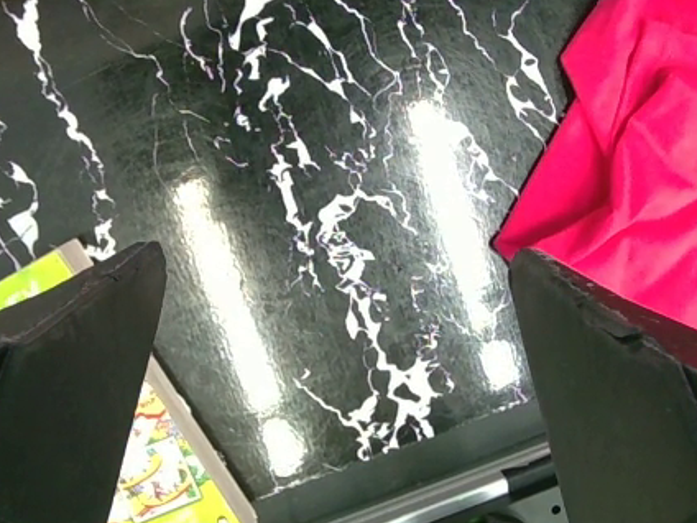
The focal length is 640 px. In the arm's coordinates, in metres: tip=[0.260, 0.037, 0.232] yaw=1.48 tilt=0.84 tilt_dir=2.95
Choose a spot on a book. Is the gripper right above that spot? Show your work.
Book: pixel (181, 513)
Spot straight below the gripper: (298, 201)
Gap right in the image ≈ -0.063 m
Gap up in the image ≈ -0.169 m
Image right, in the arm's axes = (cos(yaw), sin(yaw)) = (cos(1.48), sin(1.48)) = (0.091, 0.996)
Image up, in the arm's axes = (-sin(yaw), cos(yaw)) = (-0.996, 0.091)
Move = gap right · image right + gap up · image up = -0.063 · (0.091, 0.996) + (-0.169) · (-0.996, 0.091) = (0.163, -0.078) m
Target = tip + move = (0.260, 0.037) + (0.163, -0.078) = (0.423, -0.041) m
Length of the move = √(0.163² + (-0.078)²) = 0.181 m
Lined up (within 0.02 m)? 0.181 ≥ 0.02, so no
